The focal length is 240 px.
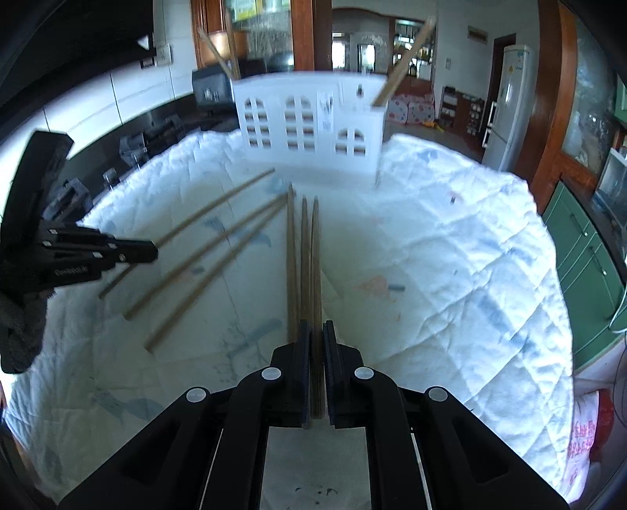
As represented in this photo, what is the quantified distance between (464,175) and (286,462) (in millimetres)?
426

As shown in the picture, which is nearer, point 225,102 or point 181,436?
point 181,436

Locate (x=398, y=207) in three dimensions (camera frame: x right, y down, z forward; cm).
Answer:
(10.3, -7.0, 26.9)

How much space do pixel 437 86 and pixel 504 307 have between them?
4.40m

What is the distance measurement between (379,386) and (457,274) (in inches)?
6.98

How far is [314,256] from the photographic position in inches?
8.52

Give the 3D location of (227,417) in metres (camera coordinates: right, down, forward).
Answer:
(-0.023, 0.041, 0.053)

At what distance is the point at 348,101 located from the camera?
25.9 cm

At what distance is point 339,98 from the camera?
214mm

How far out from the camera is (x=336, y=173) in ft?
0.95

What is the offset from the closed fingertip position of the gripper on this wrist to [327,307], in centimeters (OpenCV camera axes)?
(1.0, -0.5, 5.4)

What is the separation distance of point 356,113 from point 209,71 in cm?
86.7

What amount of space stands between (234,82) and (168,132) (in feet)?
2.11

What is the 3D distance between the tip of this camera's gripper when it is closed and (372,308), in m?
0.07

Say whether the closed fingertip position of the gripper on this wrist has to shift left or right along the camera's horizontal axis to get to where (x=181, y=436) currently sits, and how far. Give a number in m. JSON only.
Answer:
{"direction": "left", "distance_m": 0.035}

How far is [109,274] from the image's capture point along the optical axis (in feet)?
0.70

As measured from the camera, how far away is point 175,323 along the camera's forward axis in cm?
17.4

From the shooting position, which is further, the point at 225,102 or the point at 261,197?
the point at 225,102

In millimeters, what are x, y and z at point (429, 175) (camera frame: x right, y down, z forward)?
(180, -141, 320)

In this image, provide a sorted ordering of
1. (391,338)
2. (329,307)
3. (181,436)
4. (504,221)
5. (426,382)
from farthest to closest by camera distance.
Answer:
1. (504,221)
2. (329,307)
3. (391,338)
4. (426,382)
5. (181,436)

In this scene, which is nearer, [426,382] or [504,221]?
[426,382]

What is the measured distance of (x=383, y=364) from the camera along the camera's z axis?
0.15 meters

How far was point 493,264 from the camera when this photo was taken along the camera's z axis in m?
0.20

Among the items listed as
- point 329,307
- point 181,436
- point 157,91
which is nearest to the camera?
point 181,436

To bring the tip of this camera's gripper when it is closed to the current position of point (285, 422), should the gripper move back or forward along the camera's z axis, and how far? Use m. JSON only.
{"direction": "back", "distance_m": 0.069}

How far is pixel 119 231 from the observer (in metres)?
0.27

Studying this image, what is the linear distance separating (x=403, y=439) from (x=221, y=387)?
134 millimetres
